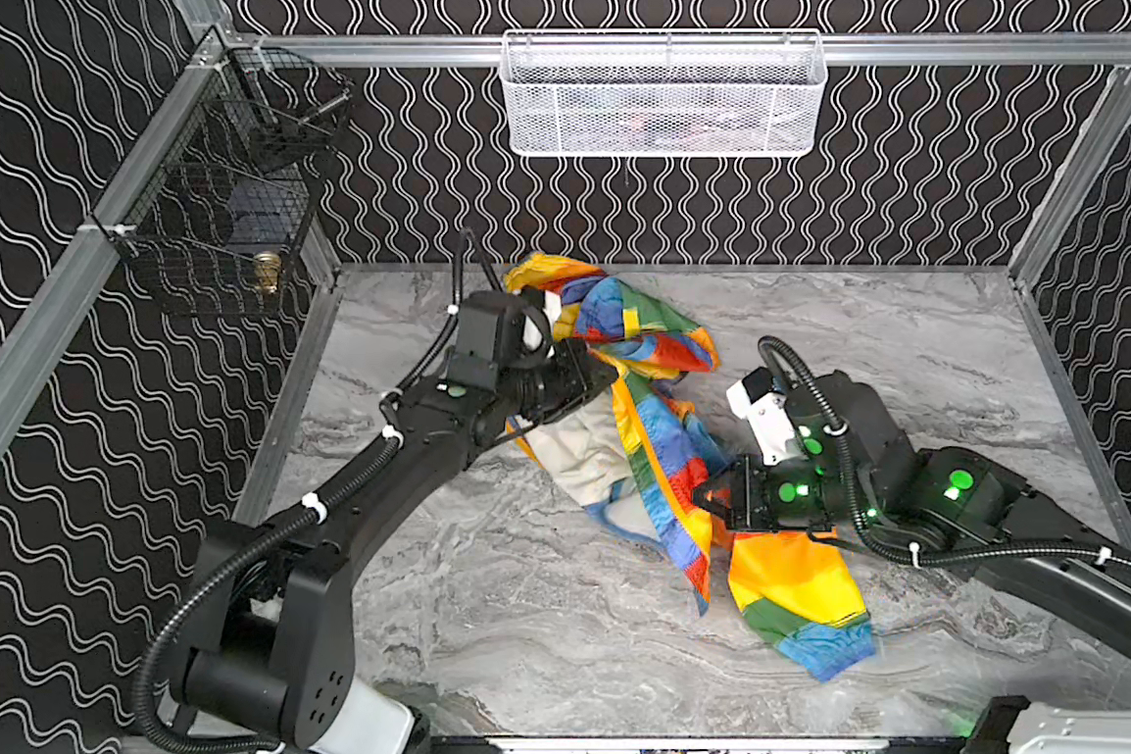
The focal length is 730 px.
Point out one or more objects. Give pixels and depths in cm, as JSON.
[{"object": "brass object in basket", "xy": [267, 261], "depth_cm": 82.4}]
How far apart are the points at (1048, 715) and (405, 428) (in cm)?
59.8
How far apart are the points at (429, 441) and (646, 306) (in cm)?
51.0
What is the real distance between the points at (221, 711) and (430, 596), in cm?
44.8
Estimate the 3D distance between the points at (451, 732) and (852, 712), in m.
0.439
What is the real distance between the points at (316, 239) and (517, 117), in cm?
47.9
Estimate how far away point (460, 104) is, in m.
1.048
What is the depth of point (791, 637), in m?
0.828
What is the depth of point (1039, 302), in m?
1.236
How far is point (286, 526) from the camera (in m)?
0.477
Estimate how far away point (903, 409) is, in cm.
105.0
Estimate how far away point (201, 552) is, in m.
0.449
